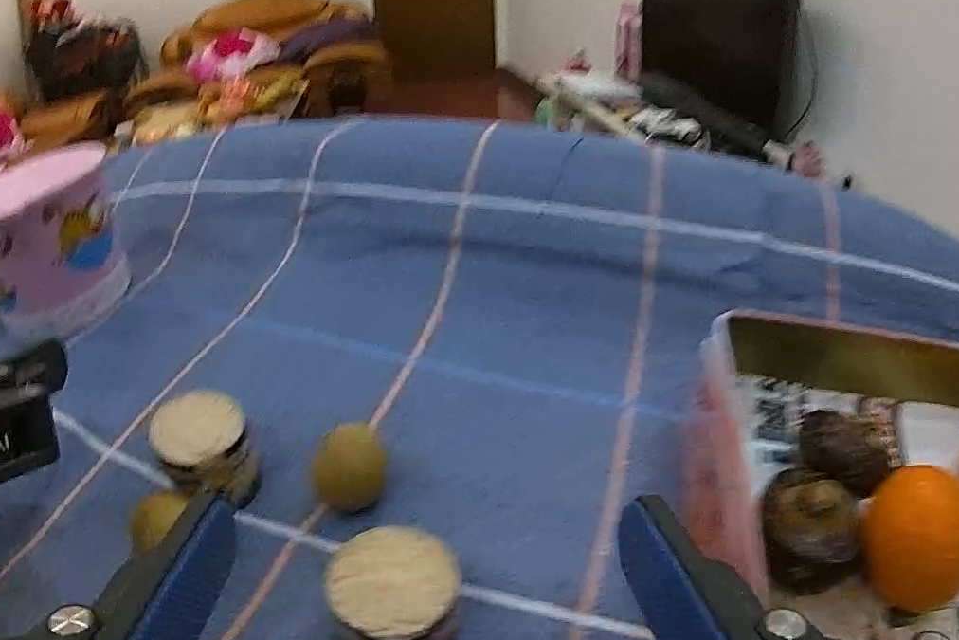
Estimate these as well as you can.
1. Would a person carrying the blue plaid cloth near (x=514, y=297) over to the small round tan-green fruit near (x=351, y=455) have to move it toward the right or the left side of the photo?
Left.
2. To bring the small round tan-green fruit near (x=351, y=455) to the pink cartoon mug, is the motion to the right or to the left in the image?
Left.
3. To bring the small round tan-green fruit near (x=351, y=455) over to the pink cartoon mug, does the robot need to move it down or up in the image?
Up.
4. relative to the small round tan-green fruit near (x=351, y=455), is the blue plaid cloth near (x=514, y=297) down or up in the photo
Up.
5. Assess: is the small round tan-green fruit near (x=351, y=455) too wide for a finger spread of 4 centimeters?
No.
